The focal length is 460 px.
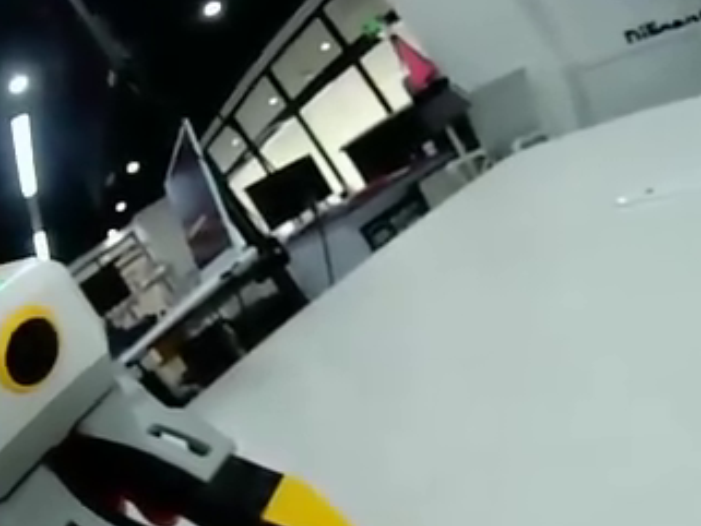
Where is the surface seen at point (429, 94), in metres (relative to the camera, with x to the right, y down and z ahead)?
(0.424, -0.932, 2.391)

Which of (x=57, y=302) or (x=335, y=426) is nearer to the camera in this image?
(x=57, y=302)

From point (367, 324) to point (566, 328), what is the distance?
0.793 feet

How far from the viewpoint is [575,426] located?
175mm

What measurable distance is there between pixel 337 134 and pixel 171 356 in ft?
7.91

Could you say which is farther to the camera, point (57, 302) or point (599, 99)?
point (599, 99)

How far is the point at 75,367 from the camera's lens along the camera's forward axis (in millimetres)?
134

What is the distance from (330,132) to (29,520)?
4.11m

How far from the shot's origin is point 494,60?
7.075 feet

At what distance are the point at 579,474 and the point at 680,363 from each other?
76 millimetres

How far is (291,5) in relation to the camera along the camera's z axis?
10.871 feet

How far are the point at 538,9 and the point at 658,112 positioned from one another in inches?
61.57

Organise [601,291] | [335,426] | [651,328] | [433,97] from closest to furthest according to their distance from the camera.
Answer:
1. [651,328]
2. [601,291]
3. [335,426]
4. [433,97]

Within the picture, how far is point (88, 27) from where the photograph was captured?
48.0 centimetres

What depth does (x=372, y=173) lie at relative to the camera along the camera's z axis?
11.397 ft

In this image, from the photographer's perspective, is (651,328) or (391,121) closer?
(651,328)

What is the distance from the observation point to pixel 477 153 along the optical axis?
2.42m

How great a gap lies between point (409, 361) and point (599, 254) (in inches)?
6.70

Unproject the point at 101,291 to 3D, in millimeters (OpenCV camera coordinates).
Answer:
(-1880, 143, 3153)

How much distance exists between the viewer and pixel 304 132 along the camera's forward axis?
4.20 metres

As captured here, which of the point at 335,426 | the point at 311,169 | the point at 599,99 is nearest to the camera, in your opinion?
the point at 335,426

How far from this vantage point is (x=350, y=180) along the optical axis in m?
4.13

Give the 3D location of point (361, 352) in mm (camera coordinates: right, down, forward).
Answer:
(10, 79, 402)
